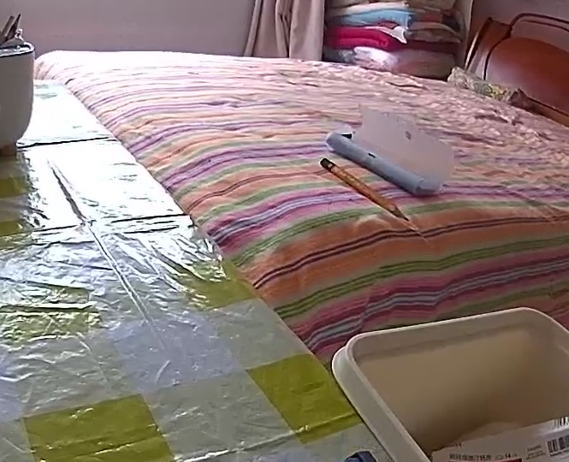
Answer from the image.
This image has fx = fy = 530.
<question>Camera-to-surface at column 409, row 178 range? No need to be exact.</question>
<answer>Around 23 inches.</answer>
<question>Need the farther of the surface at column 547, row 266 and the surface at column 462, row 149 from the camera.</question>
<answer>The surface at column 462, row 149.</answer>
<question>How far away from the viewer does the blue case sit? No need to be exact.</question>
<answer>25 inches, roughly.</answer>
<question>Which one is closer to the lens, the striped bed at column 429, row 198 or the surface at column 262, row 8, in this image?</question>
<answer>I'd say the striped bed at column 429, row 198.</answer>
